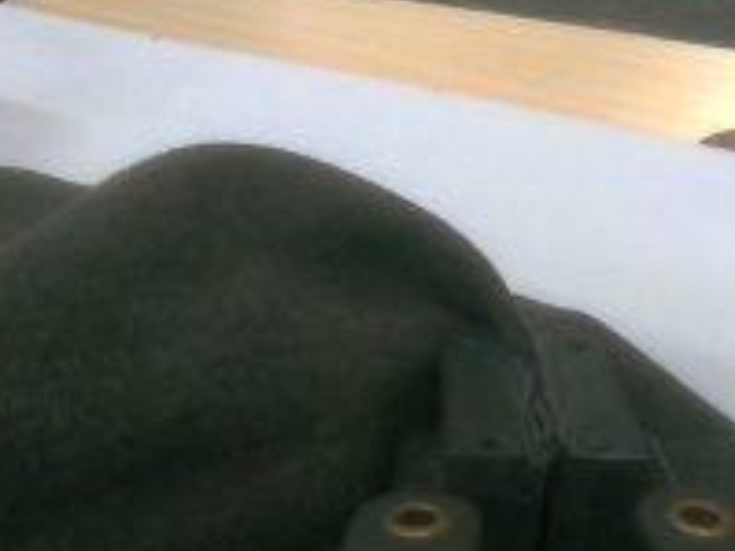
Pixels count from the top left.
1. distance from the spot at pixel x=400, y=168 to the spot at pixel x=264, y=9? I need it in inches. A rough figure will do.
The vector from the spot at pixel x=400, y=168 to the spot at pixel x=264, y=9 has a length of 9 inches.
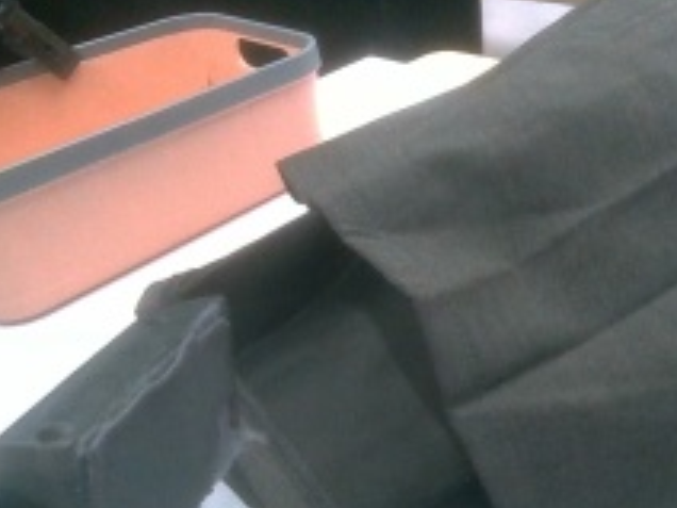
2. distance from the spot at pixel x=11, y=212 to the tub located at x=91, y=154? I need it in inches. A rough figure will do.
The vector from the spot at pixel x=11, y=212 to the tub located at x=91, y=154 has a length of 2 inches.
